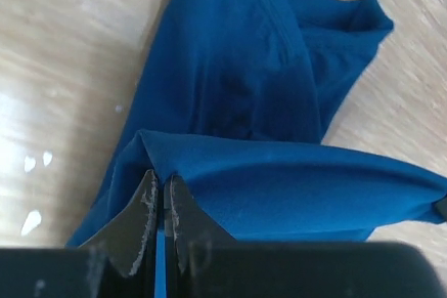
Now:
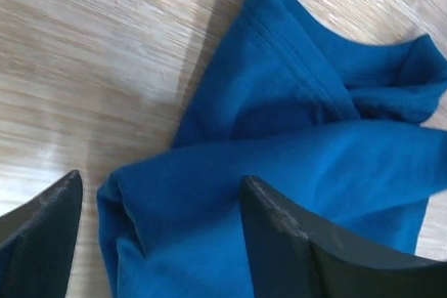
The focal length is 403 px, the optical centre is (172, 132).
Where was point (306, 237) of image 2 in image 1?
on the gripper
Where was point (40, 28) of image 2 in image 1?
out of view
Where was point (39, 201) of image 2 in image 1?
on the gripper
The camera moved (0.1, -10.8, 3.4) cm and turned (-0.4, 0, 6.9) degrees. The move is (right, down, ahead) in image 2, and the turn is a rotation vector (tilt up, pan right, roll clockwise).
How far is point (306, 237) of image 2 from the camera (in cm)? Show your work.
Same point in image 1: it moves with the camera, so can't triangulate
Depth by eye ≈ 8.7 cm
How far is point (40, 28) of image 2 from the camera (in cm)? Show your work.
Same point in image 1: out of view, so can't triangulate
Depth by eye ≈ 14.5 cm
